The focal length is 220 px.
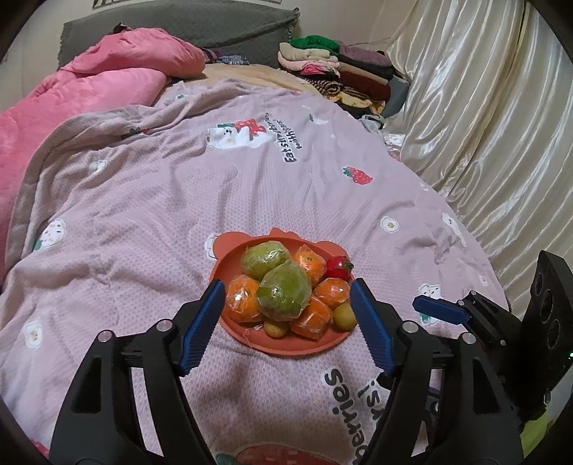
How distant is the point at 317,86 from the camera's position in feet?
4.32

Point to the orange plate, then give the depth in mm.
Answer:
[251, 338], 175 mm

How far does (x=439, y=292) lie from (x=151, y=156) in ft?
1.64

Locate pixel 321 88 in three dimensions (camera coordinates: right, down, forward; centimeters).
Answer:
(24.5, -99.0, 131.8)

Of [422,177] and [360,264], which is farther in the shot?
[422,177]

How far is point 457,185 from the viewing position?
1.19 meters

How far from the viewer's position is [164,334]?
0.213 feet

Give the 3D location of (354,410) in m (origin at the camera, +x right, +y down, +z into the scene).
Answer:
(0.065, 0.175, 0.152)

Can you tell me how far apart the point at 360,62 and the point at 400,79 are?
1.308ft

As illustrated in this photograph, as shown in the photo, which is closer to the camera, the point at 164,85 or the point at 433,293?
the point at 433,293

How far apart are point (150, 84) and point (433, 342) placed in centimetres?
74.4

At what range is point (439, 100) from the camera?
102.5 centimetres

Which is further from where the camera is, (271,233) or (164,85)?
(164,85)

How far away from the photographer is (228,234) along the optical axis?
0.786 feet

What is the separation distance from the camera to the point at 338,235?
0.29 metres

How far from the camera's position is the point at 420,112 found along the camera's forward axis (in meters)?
1.15

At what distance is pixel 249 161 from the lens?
354 millimetres

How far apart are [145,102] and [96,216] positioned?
399mm
